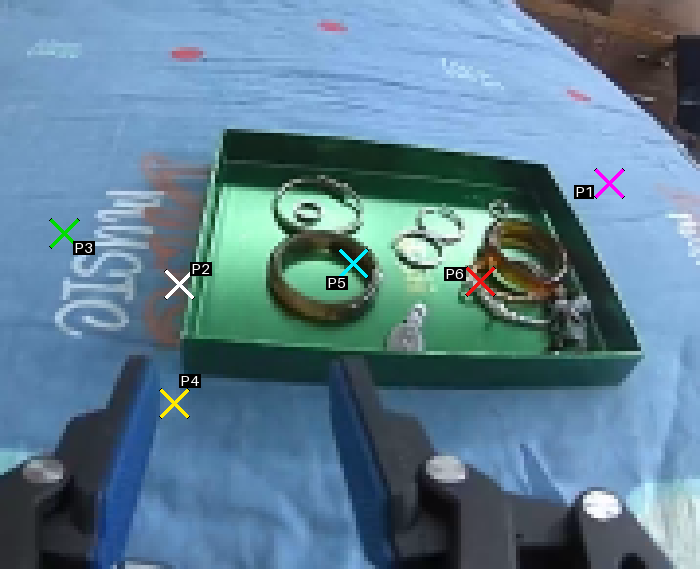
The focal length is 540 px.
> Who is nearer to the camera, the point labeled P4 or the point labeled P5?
The point labeled P4
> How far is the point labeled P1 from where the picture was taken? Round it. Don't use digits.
Fifty-five centimetres
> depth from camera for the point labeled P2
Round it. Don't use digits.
Thirty-four centimetres
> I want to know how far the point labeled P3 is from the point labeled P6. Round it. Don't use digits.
Thirty-one centimetres
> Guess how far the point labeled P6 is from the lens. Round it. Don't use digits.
Thirty-nine centimetres
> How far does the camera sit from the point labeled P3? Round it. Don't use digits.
Thirty-five centimetres
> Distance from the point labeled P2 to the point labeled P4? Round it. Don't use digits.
Nine centimetres
